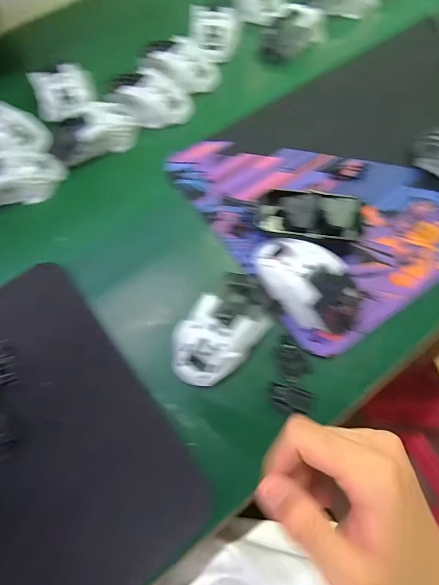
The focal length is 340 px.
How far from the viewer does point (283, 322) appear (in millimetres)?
339

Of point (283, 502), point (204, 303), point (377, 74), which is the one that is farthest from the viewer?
point (377, 74)

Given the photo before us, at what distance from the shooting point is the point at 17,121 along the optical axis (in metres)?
0.420

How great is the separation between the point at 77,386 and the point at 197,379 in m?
0.114

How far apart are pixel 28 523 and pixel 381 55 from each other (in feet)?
2.316

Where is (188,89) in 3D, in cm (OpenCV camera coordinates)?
(-4.1, -27.3, 45.1)

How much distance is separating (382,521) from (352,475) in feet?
0.075

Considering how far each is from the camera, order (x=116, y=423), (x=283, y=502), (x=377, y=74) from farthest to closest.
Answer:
1. (x=377, y=74)
2. (x=116, y=423)
3. (x=283, y=502)

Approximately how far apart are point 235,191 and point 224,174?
28 millimetres

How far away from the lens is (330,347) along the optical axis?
33.4cm

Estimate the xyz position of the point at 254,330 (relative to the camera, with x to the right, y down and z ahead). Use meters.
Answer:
(0.033, 0.036, 0.326)

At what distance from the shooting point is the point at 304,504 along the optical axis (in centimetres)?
17.4

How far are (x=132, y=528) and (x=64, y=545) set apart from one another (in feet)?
0.214

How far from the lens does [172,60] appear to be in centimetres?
44.5

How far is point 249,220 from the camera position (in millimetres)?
372

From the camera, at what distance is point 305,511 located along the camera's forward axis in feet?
0.568

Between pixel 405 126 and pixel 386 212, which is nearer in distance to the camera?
pixel 386 212

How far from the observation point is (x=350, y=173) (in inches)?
15.53

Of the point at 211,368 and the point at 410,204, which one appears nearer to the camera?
the point at 211,368

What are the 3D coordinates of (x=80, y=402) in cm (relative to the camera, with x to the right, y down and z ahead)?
(-13.2, 10.4, 32.3)

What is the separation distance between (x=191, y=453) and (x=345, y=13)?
0.648 meters

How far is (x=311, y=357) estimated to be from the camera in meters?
0.333

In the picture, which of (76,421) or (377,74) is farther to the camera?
(377,74)
